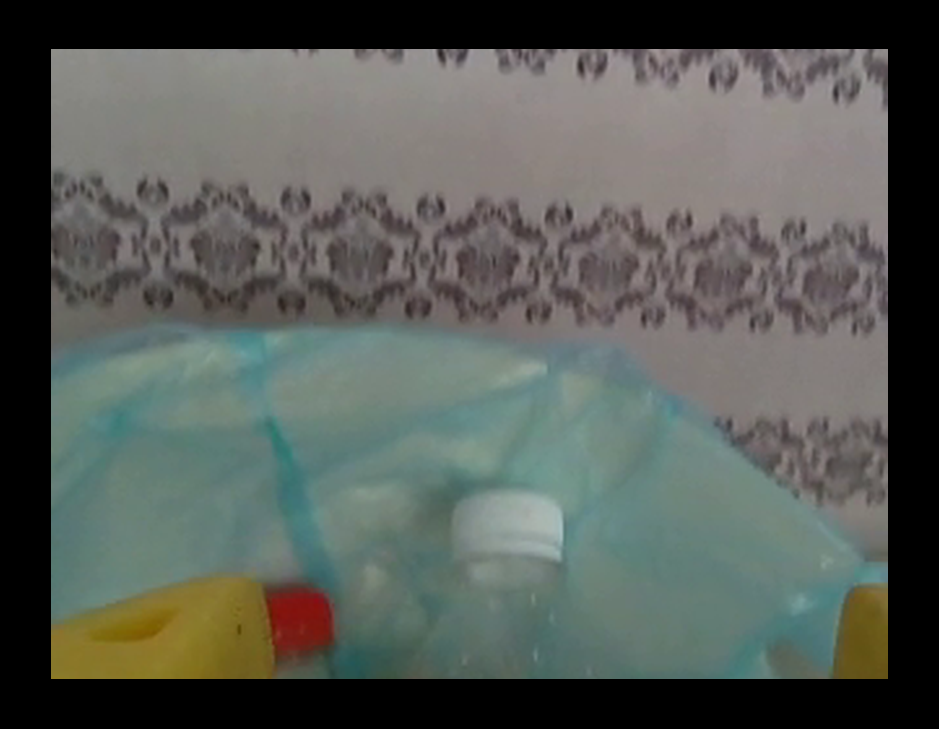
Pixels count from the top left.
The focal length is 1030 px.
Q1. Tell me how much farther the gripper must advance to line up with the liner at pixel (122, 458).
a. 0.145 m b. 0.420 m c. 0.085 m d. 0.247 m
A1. a

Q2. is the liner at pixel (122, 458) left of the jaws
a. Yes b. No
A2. a

